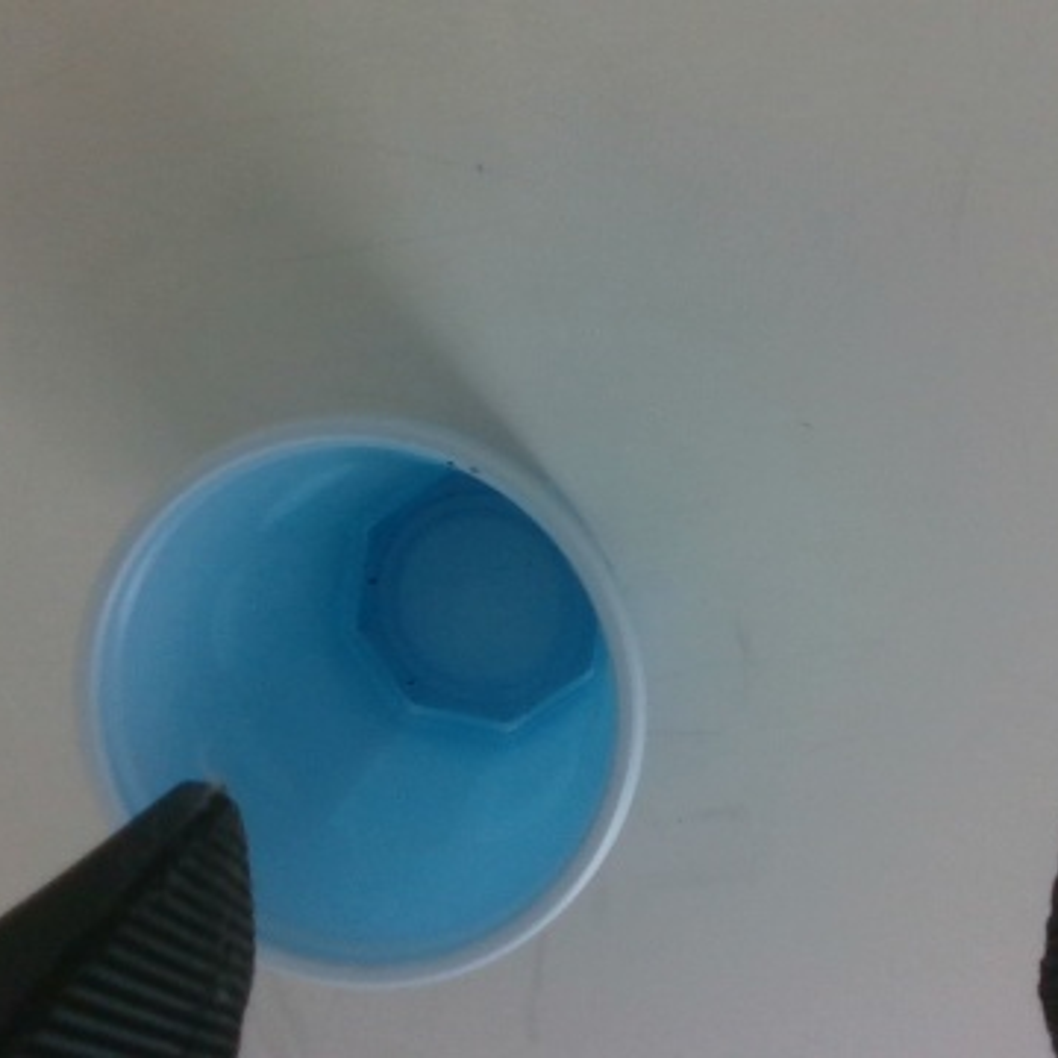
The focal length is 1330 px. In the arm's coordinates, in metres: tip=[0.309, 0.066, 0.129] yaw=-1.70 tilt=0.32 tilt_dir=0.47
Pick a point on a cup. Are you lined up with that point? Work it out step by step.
Cup: pixel (360, 692)
Going straight down, the gripper lands at: (742, 639)
Gap right in the picture ~ -0.066 m
Gap up in the picture ~ -0.010 m
Picture right, in the arm's axes = (cos(yaw), sin(yaw)) = (cos(-1.70), sin(-1.70)) = (-0.129, -0.992)
Picture up, in the arm's axes = (-sin(yaw), cos(yaw)) = (0.992, -0.129)
Move = gap right * picture right + gap up * picture up = -0.066 * (-0.129, -0.992) + (-0.010) * (0.992, -0.129) = (-0.001, 0.067) m
New position = tip + move = (0.309, 0.066) + (-0.001, 0.067) = (0.308, 0.133) m
Distance to move = sqrt((-0.001)**2 + 0.067**2) = 0.067 m
Lined up (within 0.02 m)? 0.067 >= 0.02, so no
